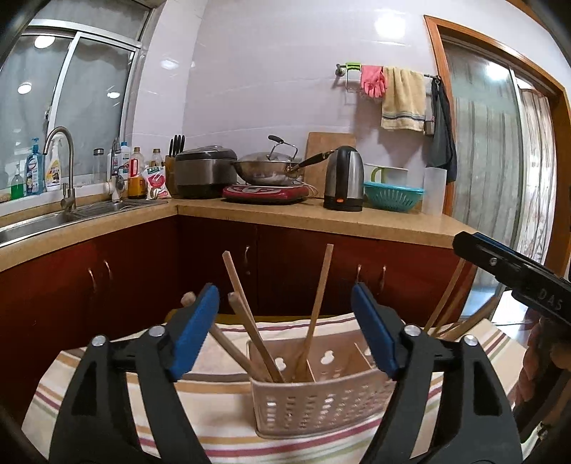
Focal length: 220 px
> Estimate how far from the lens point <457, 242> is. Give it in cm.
12.6 centimetres from the camera.
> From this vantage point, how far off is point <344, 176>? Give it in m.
That's 0.706 metres.
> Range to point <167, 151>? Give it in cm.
It's roughly 104.9 centimetres from the lens.
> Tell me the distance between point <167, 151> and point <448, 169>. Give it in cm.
Around 147.1 centimetres, point to point.
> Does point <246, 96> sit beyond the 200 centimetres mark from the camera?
no
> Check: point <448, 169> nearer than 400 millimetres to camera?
no
